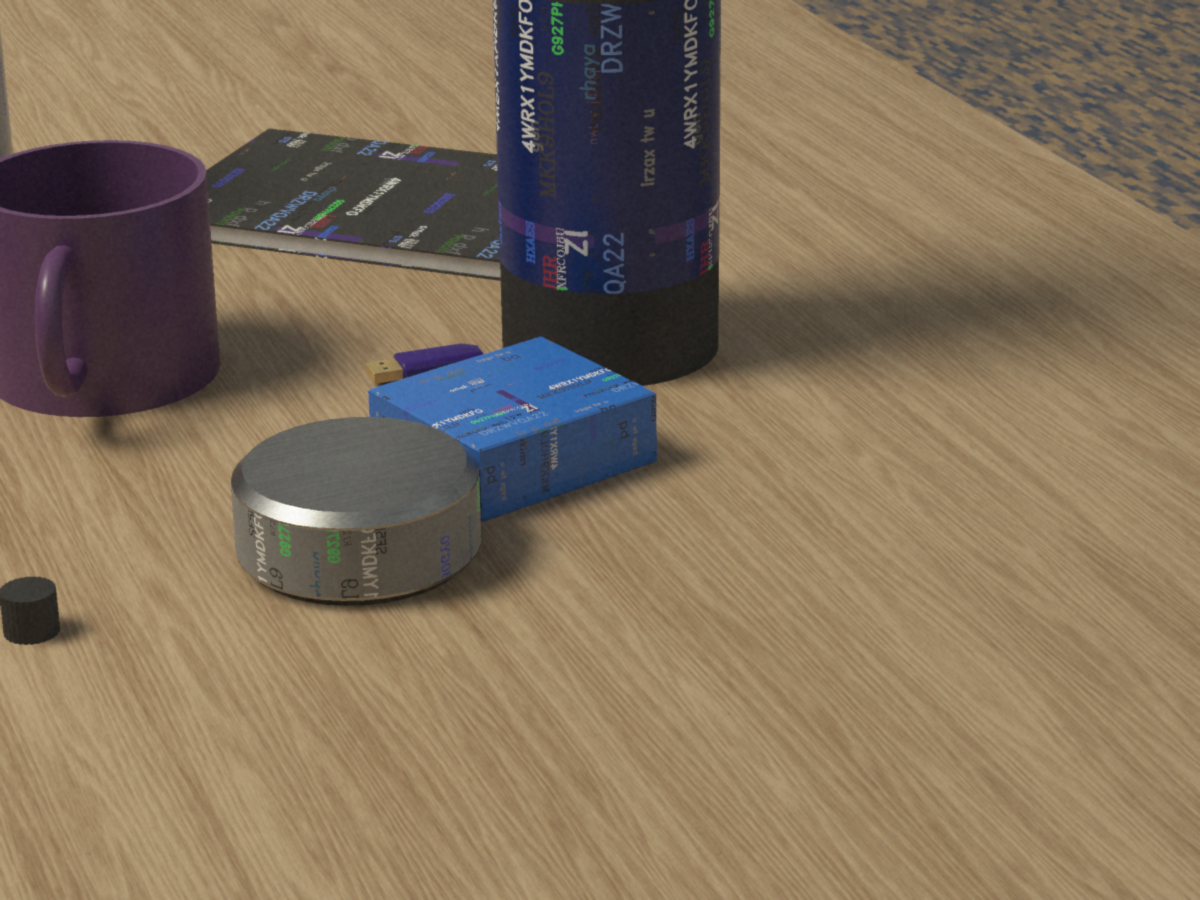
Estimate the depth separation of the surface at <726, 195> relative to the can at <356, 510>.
37.8cm farther.
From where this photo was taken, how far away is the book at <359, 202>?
Around 129.0cm.
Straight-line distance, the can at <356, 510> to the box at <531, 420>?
Straight line: 10.2cm.
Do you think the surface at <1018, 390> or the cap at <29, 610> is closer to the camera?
Closer: the cap at <29, 610>
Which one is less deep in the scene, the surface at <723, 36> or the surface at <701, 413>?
Going with the surface at <701, 413>.
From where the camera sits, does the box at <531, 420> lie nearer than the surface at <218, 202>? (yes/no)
Yes.
